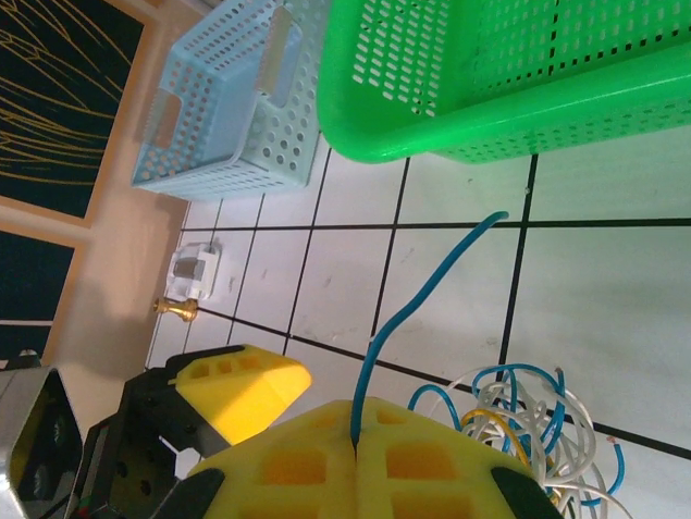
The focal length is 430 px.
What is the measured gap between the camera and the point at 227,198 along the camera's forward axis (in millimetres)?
534

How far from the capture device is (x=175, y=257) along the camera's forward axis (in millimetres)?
552

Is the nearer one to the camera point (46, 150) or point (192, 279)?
point (192, 279)

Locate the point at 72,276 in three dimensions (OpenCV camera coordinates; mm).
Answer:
(-384, 25, 598)

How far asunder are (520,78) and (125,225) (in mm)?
579

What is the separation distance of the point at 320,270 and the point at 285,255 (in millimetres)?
57

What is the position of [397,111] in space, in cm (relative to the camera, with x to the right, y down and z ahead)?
(3.4, -9.6, 28.1)

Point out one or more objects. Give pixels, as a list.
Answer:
- blue cable (409, 310)

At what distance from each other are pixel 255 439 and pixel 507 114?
5.69 inches

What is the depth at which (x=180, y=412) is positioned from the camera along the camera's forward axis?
0.20m

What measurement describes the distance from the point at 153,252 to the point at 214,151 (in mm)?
198

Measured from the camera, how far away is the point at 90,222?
0.61m

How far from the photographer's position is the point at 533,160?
0.840 feet

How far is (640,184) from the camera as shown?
0.21 metres

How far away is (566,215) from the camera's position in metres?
0.23

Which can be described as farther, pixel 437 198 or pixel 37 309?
pixel 37 309

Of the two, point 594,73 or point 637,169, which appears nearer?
point 594,73

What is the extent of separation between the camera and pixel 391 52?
0.28 m
